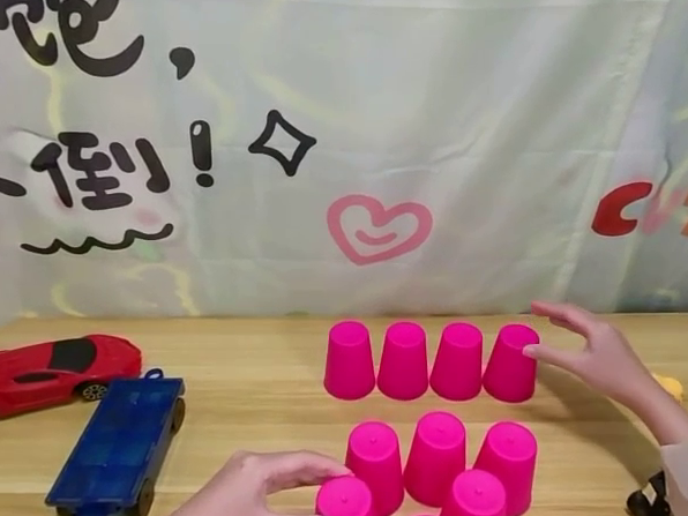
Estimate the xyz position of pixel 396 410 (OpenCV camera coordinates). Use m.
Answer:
(0.058, 0.186, 0.604)

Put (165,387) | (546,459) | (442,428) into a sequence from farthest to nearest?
(165,387) → (546,459) → (442,428)

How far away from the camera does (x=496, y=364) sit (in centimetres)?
60.6

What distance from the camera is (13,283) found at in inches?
28.55

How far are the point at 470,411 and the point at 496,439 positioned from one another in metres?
0.13

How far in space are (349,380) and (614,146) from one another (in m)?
0.41

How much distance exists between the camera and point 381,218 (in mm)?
624

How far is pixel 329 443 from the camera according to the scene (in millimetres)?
577

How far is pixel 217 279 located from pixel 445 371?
1.015 feet

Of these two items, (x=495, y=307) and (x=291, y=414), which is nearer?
(x=291, y=414)

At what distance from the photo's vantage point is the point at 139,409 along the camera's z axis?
57.0 centimetres

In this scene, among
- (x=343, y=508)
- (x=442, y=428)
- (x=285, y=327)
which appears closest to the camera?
(x=343, y=508)

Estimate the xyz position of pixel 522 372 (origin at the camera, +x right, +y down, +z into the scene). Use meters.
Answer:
(0.200, 0.142, 0.603)

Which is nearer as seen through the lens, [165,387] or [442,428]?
[442,428]

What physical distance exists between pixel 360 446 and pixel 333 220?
27.8 centimetres

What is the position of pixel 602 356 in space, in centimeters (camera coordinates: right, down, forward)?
(24.6, 10.4, 50.7)

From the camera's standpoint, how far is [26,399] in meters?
0.61

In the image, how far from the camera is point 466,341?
59.0cm

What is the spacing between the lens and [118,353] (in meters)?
0.67

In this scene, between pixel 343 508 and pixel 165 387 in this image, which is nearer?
pixel 343 508

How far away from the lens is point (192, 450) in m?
0.57

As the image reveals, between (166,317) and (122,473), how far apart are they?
27.7cm

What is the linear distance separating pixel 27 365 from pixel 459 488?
1.563 ft
